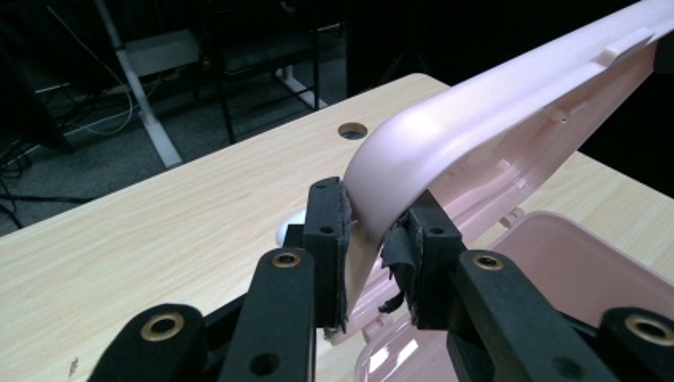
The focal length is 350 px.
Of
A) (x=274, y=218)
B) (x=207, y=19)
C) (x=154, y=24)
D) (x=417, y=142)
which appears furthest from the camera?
(x=154, y=24)

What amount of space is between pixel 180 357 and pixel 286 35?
1484mm

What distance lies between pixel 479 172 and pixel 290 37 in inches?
51.71

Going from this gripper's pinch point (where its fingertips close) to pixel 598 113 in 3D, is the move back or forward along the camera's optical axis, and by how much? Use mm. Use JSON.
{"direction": "forward", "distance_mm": 118}

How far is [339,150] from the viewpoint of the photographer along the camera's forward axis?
1.775ft

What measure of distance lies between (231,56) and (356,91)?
0.55 meters

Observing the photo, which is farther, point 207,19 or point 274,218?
point 207,19

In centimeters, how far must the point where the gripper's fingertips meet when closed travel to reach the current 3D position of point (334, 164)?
40.6

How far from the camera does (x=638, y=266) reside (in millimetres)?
245

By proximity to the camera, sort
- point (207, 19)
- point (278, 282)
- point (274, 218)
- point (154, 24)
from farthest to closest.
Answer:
point (154, 24) → point (207, 19) → point (274, 218) → point (278, 282)

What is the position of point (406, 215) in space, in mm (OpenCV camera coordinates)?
(18, 6, 90)

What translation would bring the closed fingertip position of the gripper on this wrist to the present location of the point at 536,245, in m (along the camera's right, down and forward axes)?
(0.164, 0.040, 0.185)

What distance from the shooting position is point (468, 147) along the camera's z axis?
3.50 inches

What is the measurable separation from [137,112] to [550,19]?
5.909 feet

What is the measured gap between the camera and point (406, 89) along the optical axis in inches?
26.55

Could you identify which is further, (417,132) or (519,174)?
(519,174)

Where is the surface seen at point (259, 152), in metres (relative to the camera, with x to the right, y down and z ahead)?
(-0.120, -0.061, 0.538)

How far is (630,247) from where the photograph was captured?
407mm

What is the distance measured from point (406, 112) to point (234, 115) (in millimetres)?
1777

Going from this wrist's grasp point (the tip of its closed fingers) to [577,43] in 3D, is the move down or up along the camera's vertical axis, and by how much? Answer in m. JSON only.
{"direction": "up", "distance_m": 0.061}

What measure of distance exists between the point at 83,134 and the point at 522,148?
193.3cm

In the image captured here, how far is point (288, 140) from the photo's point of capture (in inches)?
21.99

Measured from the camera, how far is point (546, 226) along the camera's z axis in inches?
11.24

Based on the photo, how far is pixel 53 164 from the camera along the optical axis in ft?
4.84

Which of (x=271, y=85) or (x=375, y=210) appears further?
(x=271, y=85)

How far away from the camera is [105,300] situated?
36.1cm

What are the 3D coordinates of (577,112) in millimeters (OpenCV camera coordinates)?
(163, -53, 232)
